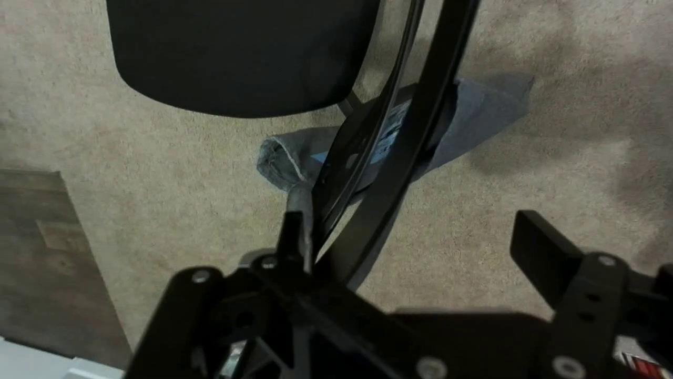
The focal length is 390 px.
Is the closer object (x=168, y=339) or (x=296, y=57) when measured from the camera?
(x=168, y=339)

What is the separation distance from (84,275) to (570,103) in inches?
83.40

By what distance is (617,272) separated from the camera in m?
0.109

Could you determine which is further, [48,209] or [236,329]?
[48,209]

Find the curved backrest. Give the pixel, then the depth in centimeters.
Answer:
(404,153), 17.1 centimeters

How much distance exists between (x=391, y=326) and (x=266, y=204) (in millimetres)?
1237

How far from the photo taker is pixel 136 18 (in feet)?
2.040

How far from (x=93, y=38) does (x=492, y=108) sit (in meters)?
1.324

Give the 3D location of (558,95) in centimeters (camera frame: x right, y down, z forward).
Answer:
(50.2, -21.7, 88.2)

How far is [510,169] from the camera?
977 mm

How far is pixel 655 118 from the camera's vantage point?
32.94 inches

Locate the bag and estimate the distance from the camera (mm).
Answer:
(486, 115), 449 mm

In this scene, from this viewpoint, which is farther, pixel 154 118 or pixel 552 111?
pixel 154 118

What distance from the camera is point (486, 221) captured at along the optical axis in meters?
1.052

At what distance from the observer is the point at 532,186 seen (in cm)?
97.6

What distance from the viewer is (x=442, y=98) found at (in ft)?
0.515

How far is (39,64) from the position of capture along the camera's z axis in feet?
4.524

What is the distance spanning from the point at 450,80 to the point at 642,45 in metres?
0.903

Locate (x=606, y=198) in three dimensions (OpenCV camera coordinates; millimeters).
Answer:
(643, 20, 929)
